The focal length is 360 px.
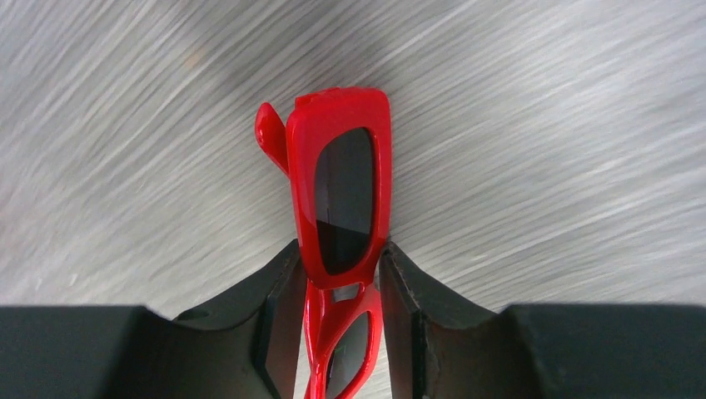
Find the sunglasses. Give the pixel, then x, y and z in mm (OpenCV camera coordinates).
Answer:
(342, 187), at (-2, -6, 121)

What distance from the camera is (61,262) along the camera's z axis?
0.173m

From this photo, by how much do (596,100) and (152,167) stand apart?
0.528ft

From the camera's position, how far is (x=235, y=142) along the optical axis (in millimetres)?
134

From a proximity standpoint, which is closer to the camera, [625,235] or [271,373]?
[271,373]

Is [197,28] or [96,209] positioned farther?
[96,209]

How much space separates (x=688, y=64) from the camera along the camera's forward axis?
0.107 meters

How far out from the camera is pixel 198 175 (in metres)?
0.142

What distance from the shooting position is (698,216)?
0.130m

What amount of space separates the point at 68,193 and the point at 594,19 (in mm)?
204

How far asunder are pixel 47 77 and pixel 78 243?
76 mm

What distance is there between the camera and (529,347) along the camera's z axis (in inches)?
1.34

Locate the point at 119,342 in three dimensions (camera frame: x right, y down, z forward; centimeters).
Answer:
(-2.2, 1.3, 3.4)

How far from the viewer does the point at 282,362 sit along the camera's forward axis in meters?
0.094

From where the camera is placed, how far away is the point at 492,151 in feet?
0.412

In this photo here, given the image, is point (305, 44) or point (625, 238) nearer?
point (305, 44)

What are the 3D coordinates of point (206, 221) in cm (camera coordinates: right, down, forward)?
(-6.0, 0.7, 15.2)

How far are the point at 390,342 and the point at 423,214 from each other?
5.1cm
